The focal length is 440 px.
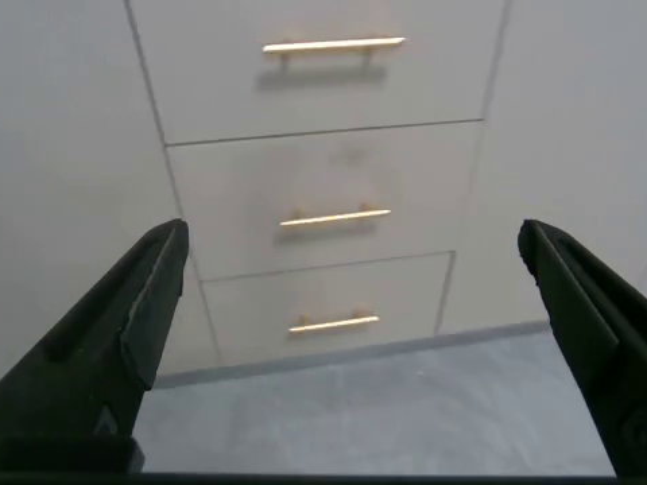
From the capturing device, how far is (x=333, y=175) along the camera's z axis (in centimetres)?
60.7

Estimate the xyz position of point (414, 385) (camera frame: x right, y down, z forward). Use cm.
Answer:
(16.8, 26.6, 81.6)

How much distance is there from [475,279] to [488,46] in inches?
16.59

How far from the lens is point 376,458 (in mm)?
728

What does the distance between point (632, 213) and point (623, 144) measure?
0.175 metres

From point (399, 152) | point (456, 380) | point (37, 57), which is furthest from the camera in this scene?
point (456, 380)

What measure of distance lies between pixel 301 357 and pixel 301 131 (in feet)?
1.574

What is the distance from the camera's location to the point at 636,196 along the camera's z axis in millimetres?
744

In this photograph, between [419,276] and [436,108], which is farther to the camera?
[419,276]

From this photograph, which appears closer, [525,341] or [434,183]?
[434,183]

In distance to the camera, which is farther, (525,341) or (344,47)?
(525,341)

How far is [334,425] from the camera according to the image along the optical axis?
2.517 ft

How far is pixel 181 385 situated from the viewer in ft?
2.687

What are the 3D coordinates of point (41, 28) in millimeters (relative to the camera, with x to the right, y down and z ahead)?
(-279, -212, 434)

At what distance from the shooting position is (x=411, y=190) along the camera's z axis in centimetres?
64.7

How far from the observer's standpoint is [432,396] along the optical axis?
0.802 m

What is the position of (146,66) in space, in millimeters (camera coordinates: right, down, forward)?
(-191, -190, 475)

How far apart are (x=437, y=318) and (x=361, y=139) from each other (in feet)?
1.475

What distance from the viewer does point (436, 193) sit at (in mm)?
660

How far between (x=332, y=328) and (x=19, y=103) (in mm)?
582

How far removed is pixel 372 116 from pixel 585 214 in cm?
44.9

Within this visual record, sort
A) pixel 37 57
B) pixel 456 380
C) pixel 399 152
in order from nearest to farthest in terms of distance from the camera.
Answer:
pixel 37 57 → pixel 399 152 → pixel 456 380

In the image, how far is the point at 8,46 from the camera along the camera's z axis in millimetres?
439
